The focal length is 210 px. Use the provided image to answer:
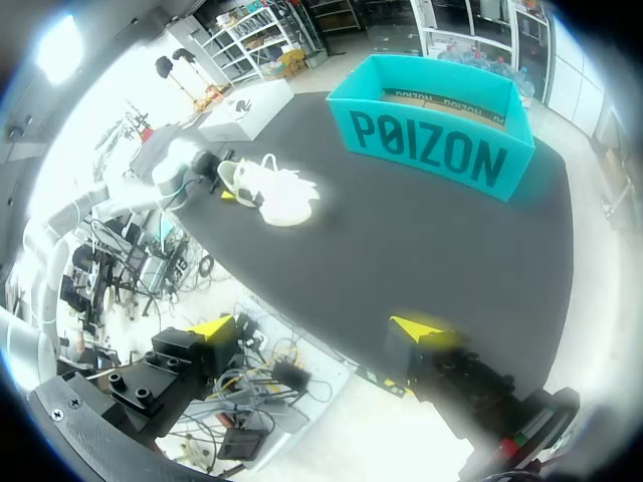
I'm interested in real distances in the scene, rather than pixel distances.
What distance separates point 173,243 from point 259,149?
1789mm

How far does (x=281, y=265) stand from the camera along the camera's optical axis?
437mm

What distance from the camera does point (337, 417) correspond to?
2.810 ft

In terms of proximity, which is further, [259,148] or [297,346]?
[297,346]

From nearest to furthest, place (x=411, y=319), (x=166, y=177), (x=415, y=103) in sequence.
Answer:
(x=411, y=319) → (x=415, y=103) → (x=166, y=177)

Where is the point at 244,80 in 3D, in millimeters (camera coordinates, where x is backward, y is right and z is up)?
(-3758, -1660, 3875)

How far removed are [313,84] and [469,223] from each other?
9.458 feet

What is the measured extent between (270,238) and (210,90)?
5.45 meters

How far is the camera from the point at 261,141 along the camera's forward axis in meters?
0.66

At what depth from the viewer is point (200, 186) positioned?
0.72 meters

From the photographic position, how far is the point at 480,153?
25.1cm

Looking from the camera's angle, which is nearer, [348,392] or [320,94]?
[320,94]

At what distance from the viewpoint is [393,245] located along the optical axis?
1.191 feet

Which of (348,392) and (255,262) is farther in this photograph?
(348,392)

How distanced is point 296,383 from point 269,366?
0.18m

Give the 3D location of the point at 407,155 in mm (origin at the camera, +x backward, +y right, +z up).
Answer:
(-381, 192, 182)

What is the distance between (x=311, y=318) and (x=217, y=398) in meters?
0.89

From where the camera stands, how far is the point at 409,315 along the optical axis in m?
0.31

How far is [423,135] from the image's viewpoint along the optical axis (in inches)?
12.10

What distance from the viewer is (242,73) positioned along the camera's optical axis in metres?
3.77

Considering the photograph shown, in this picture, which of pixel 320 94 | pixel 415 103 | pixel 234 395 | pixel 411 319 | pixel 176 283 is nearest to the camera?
pixel 411 319

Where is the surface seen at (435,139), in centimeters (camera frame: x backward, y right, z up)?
(-29.8, 21.4, 18.5)

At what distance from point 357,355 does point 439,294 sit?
17.1 cm
